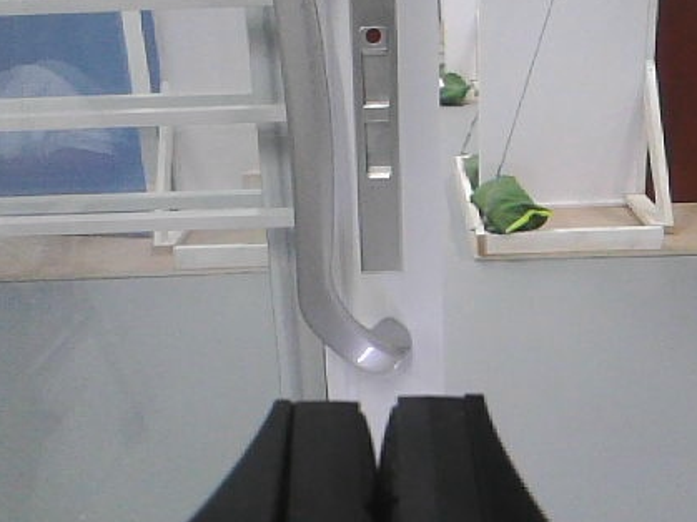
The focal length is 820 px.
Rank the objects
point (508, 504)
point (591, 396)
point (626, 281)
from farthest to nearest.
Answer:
1. point (626, 281)
2. point (591, 396)
3. point (508, 504)

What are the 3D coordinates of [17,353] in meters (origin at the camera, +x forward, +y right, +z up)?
(0.582, -0.229, -0.064)

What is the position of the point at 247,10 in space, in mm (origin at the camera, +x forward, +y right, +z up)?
(470, -58, 144)

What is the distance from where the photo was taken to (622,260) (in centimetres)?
274.8

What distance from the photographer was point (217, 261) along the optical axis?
0.537 meters

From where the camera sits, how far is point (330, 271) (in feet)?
1.563

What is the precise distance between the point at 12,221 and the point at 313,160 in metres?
0.213

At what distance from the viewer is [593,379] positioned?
6.524 ft

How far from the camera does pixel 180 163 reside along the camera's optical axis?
1.689ft

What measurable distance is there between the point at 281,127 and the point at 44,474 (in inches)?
13.01

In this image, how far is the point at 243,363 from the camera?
56.4cm

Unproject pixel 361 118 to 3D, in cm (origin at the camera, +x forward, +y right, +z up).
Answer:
(48.9, 0.8, 8.5)

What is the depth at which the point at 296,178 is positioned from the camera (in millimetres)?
456

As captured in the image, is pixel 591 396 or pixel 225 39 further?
pixel 591 396

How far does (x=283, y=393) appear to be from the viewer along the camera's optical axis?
0.564 metres

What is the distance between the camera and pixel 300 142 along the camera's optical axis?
450mm

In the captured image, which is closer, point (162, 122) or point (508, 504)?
point (508, 504)

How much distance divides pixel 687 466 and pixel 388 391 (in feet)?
4.306

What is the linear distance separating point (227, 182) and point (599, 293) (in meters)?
2.158

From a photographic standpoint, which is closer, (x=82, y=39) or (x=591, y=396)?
(x=82, y=39)

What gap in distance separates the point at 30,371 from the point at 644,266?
94.44 inches

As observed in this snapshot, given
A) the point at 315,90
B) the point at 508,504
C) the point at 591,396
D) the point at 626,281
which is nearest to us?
the point at 508,504

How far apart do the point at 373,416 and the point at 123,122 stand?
0.844 feet
